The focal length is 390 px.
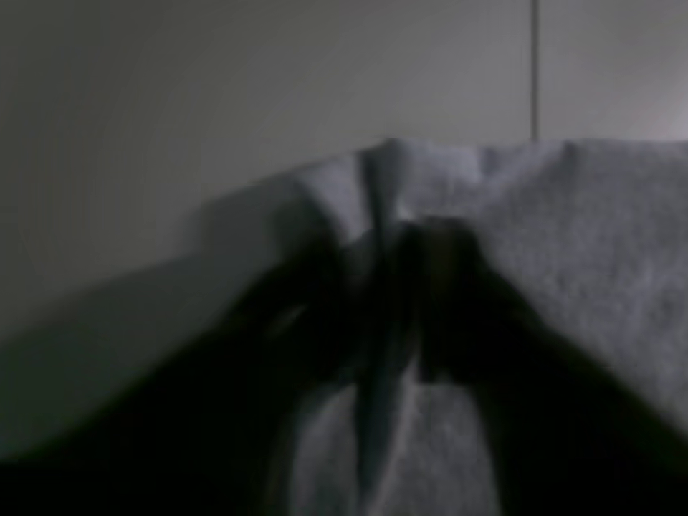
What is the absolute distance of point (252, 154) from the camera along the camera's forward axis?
0.405 feet

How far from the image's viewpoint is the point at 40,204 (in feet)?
0.412

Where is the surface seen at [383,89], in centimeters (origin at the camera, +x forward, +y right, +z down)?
(12.1, 1.3, -5.2)

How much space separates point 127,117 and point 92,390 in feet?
0.270

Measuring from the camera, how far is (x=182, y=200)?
124 mm

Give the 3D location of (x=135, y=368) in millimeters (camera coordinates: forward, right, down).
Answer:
(124, -62, 33)

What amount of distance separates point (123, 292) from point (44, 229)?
29 millimetres

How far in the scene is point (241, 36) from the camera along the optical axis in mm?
122

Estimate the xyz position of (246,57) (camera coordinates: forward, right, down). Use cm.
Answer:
(12.2, -2.9, -6.0)

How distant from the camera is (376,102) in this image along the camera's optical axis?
0.121 m

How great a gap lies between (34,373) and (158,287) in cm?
4.4

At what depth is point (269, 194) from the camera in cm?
12.2

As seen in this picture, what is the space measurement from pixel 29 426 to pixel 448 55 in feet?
0.556

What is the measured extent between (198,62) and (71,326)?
0.087m

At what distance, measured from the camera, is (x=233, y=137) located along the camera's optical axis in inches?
4.86

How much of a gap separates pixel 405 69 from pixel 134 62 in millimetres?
80

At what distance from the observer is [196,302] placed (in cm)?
12.3

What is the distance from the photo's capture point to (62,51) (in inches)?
4.85
